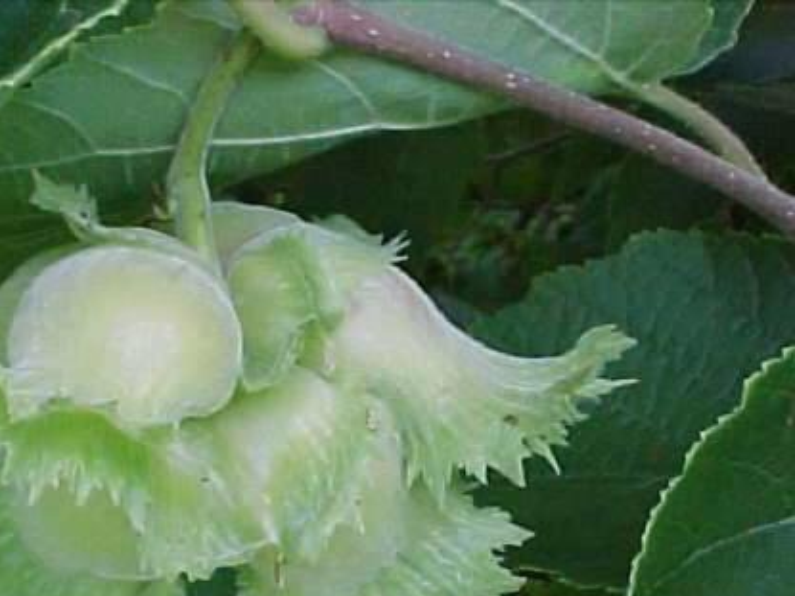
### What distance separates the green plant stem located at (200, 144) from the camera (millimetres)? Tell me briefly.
About 263 mm.

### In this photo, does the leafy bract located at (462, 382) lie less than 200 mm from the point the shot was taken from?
no

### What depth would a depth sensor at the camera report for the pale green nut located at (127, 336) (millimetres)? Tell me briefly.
Looks like 244 mm.

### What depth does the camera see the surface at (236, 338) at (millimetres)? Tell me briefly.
The camera is 246 mm from the surface at (236, 338).

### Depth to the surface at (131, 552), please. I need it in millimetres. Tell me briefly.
It's 246 mm away.

